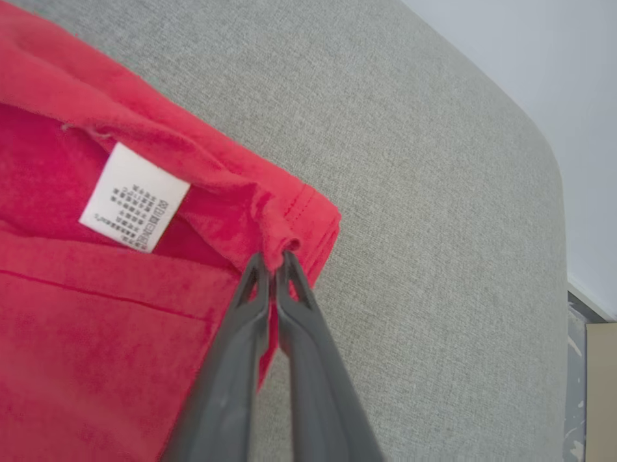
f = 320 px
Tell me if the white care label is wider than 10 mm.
yes

